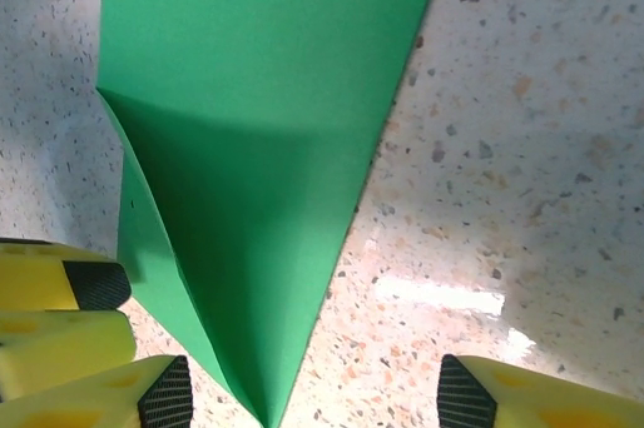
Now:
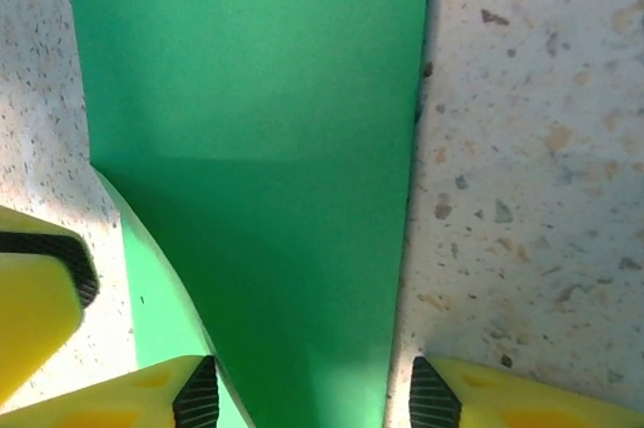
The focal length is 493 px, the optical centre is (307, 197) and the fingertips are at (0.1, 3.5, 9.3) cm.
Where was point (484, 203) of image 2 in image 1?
[470, 144]
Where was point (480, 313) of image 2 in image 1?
[473, 236]
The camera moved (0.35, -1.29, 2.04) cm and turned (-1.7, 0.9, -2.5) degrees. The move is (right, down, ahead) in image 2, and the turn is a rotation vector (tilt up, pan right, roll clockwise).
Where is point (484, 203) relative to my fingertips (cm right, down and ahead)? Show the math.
In image 1: (470, 144)
Lens distortion: small
Without the rotation = (470, 144) rotated by (1.7, -0.9, 2.5) degrees = (464, 136)
Disparity in y = 136 - 203 = -67 px
Pixels from centre = 136 - 197 = -61 px
Depth = (focal length * move down - pixels from centre * move ahead) / disparity = (493 * (-1.29) - (-61) * 2.04) / (-67) = (-635.97 - (-124.44)) / (-67) = -511.53 / (-67) = 7.6 cm
Right of the camera = (x - centre x) * depth / focal length = (484 - 307) * 7.6 / 493 = 2.7 cm
Down from the camera = (y - centre y) * depth / focal length = (203 - 197) * 7.6 / 493 = 0.1 cm
Offset = (right, down, depth) - fingertips = (2.7, 0.1, 7.6) - (0.1, 3.5, 9.3) = (2.6, -3.4, -1.7) cm
Would closing now pinch that exact spot? no
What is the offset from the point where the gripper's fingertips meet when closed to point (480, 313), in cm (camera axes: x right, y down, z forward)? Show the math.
In image 1: (473, 236)
Lens distortion: small
Without the rotation = (473, 236) rotated by (1.7, -0.9, 2.5) degrees = (463, 228)
Disparity in y = 228 - 313 = -85 px
Pixels from centre = 228 - 197 = 31 px
Depth = (focal length * move down - pixels from centre * move ahead) / disparity = (493 * (-1.29) - 31 * 2.04) / (-85) = (-635.97 - 63.24) / (-85) = -699.21 / (-85) = 8.2 cm
Right of the camera = (x - centre x) * depth / focal length = (480 - 307) * 8.2 / 493 = 2.9 cm
Down from the camera = (y - centre y) * depth / focal length = (313 - 197) * 8.2 / 493 = 1.9 cm
Offset = (right, down, depth) - fingertips = (2.9, 1.9, 8.2) - (0.1, 3.5, 9.3) = (2.8, -1.6, -1.1) cm
Would closing now pinch that exact spot? maybe
